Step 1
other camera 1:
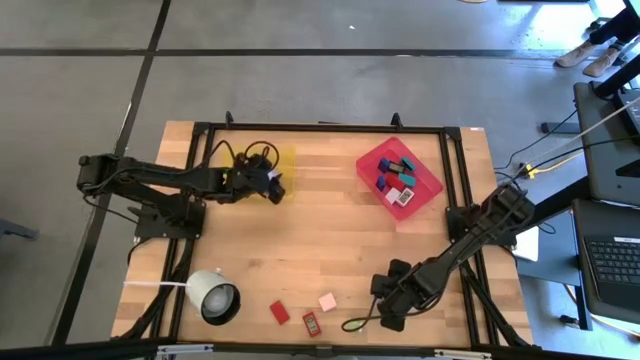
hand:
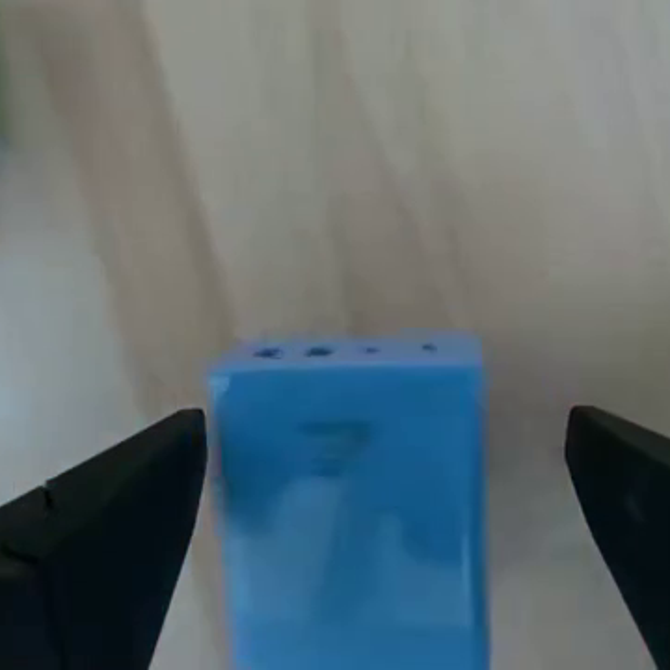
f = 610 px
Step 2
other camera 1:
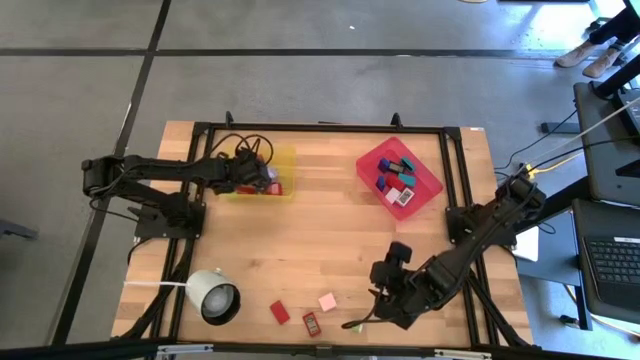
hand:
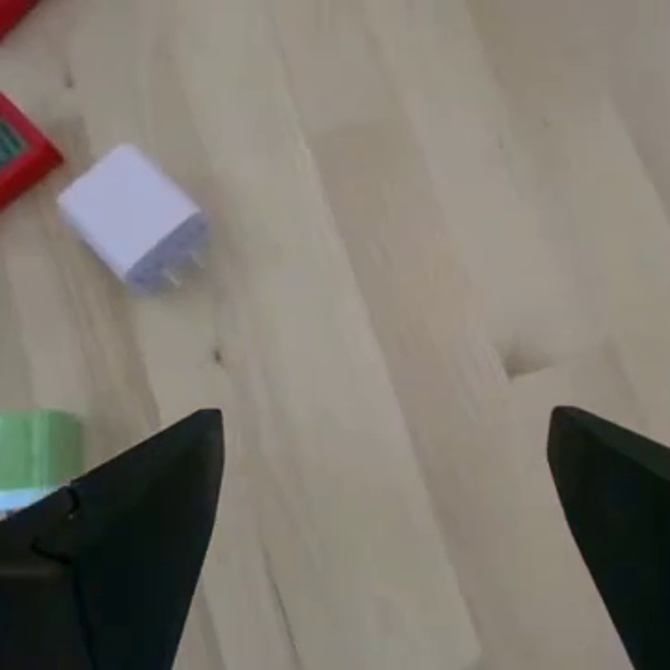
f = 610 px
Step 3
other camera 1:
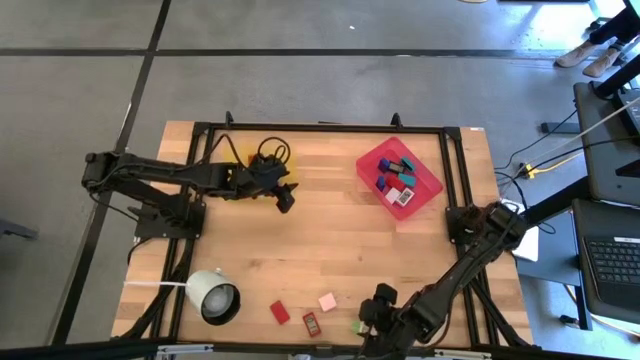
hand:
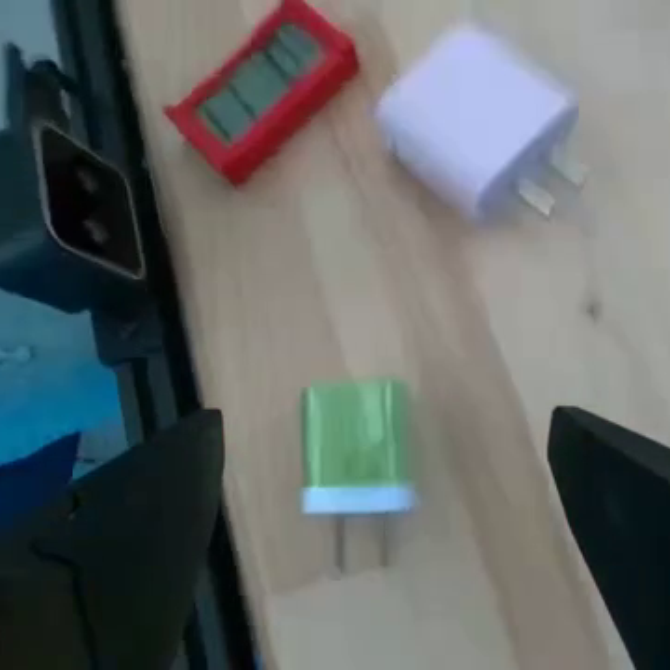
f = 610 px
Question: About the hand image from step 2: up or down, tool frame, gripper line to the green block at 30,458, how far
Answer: Down: 6.2 centimetres.

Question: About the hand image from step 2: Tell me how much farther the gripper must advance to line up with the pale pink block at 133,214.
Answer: About 13.9 centimetres.

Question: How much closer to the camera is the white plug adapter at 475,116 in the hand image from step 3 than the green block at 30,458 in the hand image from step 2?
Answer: 4.3 centimetres.

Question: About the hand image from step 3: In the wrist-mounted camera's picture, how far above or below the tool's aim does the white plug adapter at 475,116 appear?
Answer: Up: 5.2 centimetres.

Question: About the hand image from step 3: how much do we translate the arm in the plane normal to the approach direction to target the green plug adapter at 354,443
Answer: Left: 0.6 centimetres, down: 2.8 centimetres.

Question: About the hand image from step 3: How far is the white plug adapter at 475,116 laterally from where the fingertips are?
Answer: Right: 2.8 centimetres.

